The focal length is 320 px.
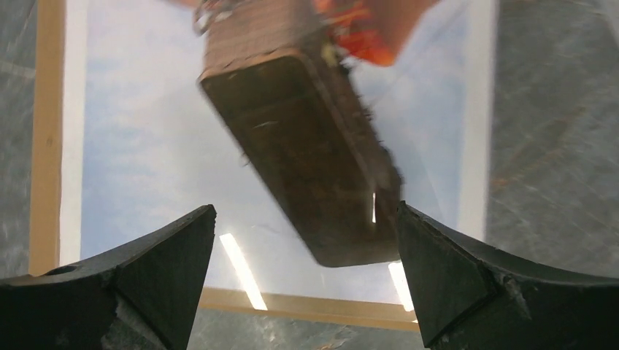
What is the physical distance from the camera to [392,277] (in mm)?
209

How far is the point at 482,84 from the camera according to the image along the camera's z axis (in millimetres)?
204

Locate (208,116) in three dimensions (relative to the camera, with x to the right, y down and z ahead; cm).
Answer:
(-7.0, -4.2, 22.0)

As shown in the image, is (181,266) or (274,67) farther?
(274,67)

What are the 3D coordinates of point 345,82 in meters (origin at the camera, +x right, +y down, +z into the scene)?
(0.025, -0.062, 0.210)

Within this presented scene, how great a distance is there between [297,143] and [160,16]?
5.32 inches

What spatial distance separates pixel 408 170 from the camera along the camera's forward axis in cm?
20.9

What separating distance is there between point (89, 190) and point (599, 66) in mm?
355

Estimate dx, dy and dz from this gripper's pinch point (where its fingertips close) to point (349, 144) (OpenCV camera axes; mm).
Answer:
(29, -38, 61)

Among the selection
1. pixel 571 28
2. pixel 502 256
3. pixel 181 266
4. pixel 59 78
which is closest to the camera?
pixel 502 256

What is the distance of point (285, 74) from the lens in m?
0.214

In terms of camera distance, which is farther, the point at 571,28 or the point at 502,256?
the point at 571,28

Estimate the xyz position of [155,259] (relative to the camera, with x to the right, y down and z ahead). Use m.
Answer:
(-0.044, 0.024, 0.091)

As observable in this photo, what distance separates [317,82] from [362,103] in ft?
0.108

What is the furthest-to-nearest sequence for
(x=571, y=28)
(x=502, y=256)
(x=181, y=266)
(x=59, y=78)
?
1. (x=59, y=78)
2. (x=571, y=28)
3. (x=181, y=266)
4. (x=502, y=256)

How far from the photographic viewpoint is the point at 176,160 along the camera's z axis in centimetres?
22.3

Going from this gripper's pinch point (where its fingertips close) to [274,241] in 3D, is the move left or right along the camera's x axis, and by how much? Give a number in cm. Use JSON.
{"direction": "left", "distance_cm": 2.2}

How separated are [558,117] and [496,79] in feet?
0.151

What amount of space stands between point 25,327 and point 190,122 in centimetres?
18.3

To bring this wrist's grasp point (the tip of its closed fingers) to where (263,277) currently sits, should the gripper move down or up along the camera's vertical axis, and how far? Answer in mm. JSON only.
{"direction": "down", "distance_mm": 54}

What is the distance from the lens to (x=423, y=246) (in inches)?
4.44

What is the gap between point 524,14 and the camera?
0.659ft

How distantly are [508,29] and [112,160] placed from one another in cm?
28.6

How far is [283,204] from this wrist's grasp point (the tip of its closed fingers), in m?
0.067

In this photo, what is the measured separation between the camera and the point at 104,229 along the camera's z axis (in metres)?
0.231

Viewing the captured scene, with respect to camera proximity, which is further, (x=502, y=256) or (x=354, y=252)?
(x=354, y=252)

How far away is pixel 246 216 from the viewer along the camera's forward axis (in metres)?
0.218
